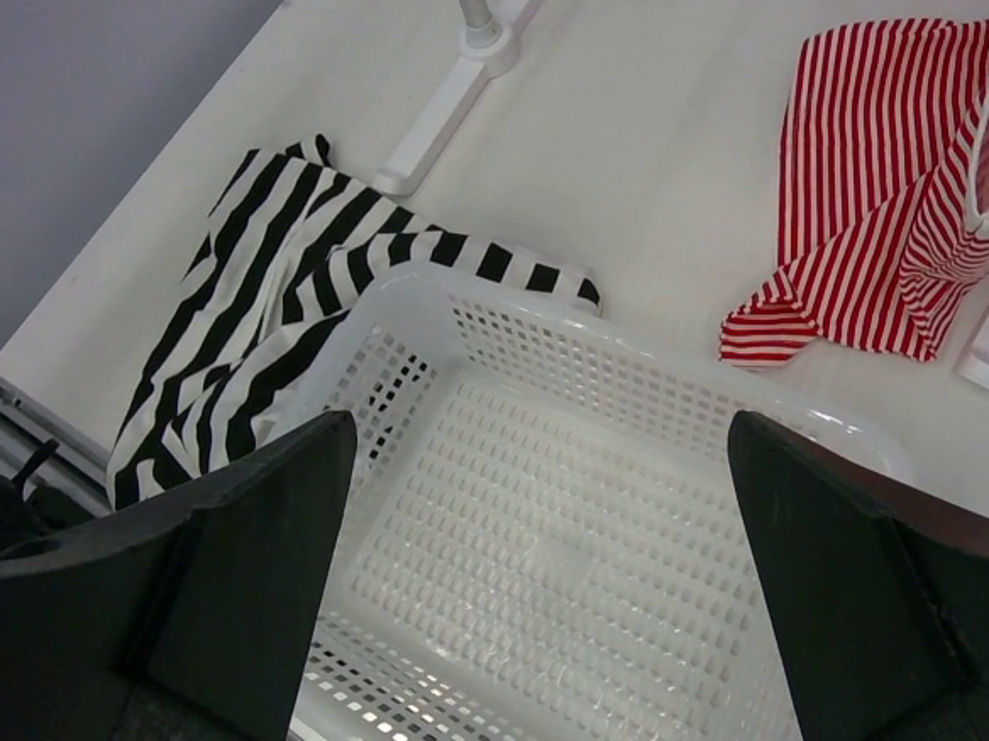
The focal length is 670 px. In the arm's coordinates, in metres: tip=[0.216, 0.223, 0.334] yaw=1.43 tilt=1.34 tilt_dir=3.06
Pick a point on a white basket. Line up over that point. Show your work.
White basket: pixel (542, 576)
Going straight down, the gripper lands at: (664, 584)
Gap right in the image: about -0.080 m
Gap up in the image: about 0.008 m
Image right, in the arm's axes = (cos(yaw), sin(yaw)) = (cos(1.43), sin(1.43)) = (0.140, 0.990)
Image up, in the arm's axes = (-sin(yaw), cos(yaw)) = (-0.990, 0.140)
Move = gap right * image right + gap up * image up = -0.080 * (0.140, 0.990) + 0.008 * (-0.990, 0.140) = (-0.019, -0.078) m
New position = tip + move = (0.216, 0.223) + (-0.019, -0.078) = (0.197, 0.145) m
Distance to move = sqrt((-0.019)^2 + (-0.078)^2) = 0.080 m
Lined up before moving (within 0.02 m)? 0.080 >= 0.02, so no
